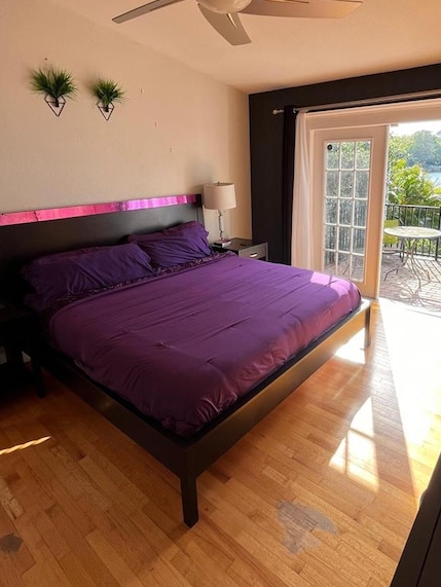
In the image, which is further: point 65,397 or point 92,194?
point 92,194

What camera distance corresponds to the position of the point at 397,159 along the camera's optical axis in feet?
17.2

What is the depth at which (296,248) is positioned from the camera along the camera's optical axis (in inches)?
159

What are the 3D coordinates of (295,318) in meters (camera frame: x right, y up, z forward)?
(0.45, -0.13, 2.07)

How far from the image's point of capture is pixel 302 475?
180cm

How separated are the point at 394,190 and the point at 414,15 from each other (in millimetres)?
3620

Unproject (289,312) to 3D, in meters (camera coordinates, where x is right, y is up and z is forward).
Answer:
(0.43, -0.10, 2.13)

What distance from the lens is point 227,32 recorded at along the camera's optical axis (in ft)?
5.54

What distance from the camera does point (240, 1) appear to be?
1262 mm

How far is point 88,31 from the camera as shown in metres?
2.70

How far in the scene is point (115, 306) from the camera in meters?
2.38

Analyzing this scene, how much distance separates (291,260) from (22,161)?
2.75 metres

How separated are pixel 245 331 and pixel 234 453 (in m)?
0.64

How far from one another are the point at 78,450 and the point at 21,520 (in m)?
0.39

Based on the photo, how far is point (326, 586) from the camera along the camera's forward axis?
1370mm

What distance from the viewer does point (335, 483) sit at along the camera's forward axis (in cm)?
174

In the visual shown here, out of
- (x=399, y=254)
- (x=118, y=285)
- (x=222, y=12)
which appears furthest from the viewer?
(x=399, y=254)

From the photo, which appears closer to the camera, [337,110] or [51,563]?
[51,563]

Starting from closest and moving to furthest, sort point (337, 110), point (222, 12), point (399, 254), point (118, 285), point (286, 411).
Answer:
point (222, 12)
point (286, 411)
point (118, 285)
point (337, 110)
point (399, 254)

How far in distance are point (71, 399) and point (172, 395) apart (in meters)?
1.29

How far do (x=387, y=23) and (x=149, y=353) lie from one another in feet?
8.46

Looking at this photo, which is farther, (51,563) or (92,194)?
(92,194)

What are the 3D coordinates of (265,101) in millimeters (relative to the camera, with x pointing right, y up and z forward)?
(540, 2283, 3906)
